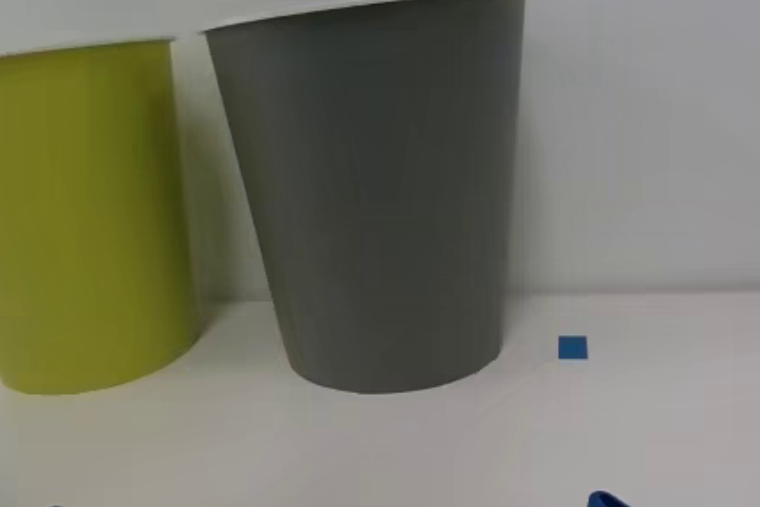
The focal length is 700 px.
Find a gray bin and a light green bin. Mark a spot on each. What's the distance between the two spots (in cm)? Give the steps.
Gray bin: at (377, 179), depth ~ 38.4 cm
Light green bin: at (63, 211), depth ~ 44.9 cm
Offset across the image ~ 19.8 cm
Depth offset = 44.9 - 38.4 = 6.5 cm
Distance = sqrt(offset across the image**2 + depth offset**2) = sqrt(19.8**2 + 6.5**2) = 20.8 cm
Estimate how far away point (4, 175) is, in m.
0.43
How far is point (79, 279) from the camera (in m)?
0.47
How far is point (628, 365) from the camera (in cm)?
43.7
